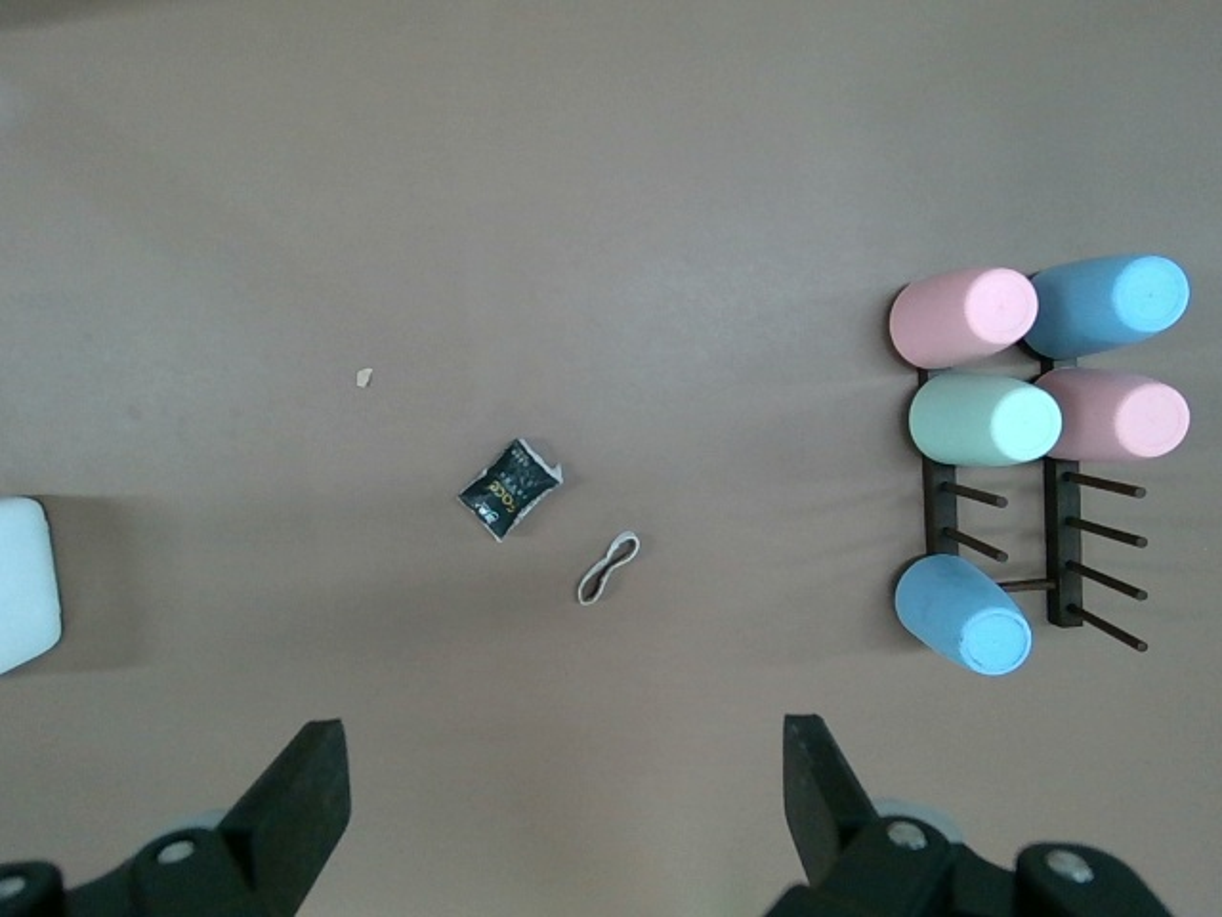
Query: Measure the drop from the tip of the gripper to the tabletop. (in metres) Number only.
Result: 0.484
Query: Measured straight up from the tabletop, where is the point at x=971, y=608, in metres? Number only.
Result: 0.123
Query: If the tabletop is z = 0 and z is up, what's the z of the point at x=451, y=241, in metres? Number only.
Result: 0.000
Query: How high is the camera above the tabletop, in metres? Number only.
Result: 0.639
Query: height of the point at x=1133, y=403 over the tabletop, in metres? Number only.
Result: 0.123
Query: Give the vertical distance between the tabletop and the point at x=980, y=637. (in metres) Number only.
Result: 0.134
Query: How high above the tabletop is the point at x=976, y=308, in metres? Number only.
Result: 0.124
